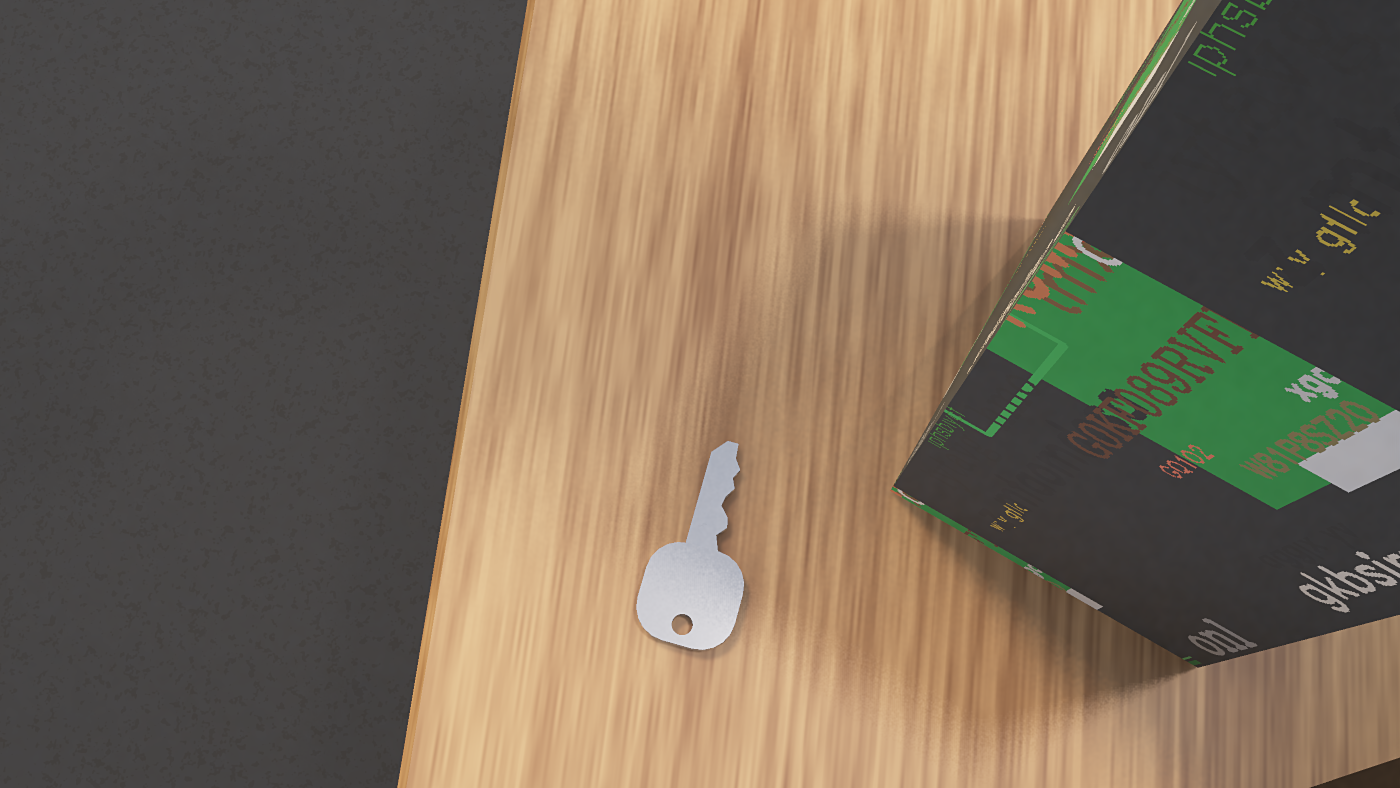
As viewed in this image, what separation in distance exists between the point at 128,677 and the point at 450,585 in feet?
2.313

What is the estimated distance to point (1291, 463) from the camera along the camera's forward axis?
17.3cm

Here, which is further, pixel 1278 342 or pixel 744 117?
pixel 744 117

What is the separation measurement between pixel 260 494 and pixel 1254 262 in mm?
860

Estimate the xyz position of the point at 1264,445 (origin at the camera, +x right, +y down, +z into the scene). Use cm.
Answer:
(6.8, 0.6, 17.3)

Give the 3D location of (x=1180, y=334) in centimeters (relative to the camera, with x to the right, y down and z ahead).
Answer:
(5.3, -0.7, 16.0)

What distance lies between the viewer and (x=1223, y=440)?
178mm

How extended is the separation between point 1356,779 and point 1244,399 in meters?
0.127

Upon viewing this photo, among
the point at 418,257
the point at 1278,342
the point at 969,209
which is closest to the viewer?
the point at 1278,342

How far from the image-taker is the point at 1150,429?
0.613 ft

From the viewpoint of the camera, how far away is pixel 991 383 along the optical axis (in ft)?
0.666

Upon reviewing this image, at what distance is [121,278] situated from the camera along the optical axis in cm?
96.6

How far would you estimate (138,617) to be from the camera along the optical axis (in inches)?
35.61

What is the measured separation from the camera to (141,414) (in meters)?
0.941

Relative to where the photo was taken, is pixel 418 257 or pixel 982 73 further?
pixel 418 257

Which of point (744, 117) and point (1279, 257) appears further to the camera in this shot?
point (744, 117)

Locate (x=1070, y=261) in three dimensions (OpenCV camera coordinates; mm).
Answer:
(41, -15, 159)

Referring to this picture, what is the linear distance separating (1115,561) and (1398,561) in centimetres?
6.5

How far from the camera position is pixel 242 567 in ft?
2.999

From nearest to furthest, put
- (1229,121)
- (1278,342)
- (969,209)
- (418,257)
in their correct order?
1. (1229,121)
2. (1278,342)
3. (969,209)
4. (418,257)

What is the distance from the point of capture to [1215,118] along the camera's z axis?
12.3 centimetres

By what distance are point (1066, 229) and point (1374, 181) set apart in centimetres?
3.9

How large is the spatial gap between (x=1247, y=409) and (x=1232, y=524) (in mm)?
39
